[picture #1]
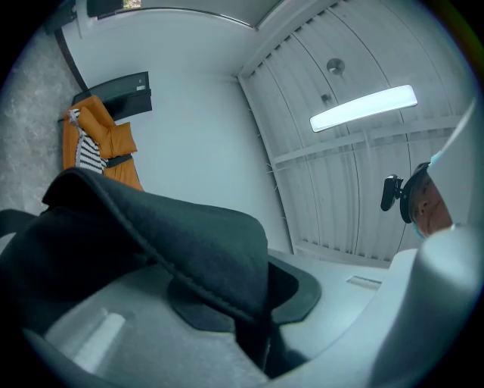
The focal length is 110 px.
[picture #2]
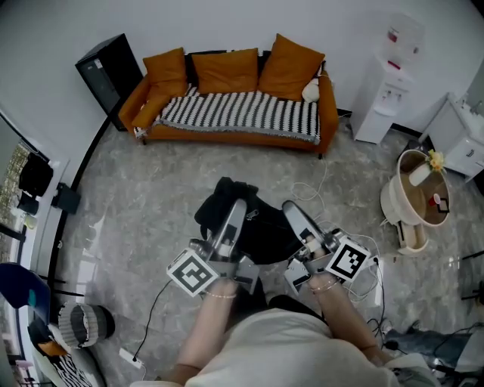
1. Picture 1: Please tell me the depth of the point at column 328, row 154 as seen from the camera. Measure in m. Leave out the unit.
1.50
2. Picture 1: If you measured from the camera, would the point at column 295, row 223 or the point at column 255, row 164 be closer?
point at column 255, row 164
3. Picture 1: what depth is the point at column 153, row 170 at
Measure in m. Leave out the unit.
1.32
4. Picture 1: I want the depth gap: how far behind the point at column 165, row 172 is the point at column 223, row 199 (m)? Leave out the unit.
0.46
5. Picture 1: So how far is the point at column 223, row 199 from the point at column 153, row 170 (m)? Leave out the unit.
1.12
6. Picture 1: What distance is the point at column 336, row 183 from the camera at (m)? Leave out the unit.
1.55
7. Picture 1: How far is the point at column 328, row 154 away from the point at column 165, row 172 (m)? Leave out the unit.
2.43
